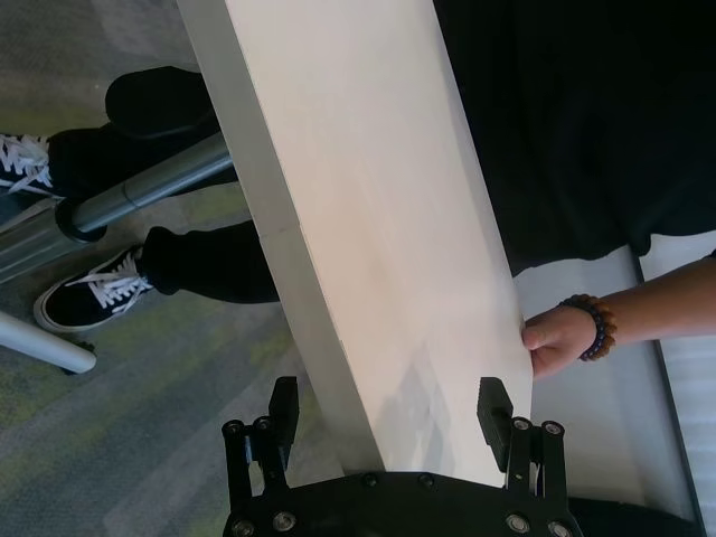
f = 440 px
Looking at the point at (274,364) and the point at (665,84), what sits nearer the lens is the point at (665,84).
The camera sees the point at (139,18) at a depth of 114.7 centimeters.
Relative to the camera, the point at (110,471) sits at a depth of 81.1 centimeters.
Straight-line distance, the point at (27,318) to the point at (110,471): 31.6 centimeters.
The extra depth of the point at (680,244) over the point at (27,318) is 34.8 centimeters.
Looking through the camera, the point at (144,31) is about 115.6 centimeters away.
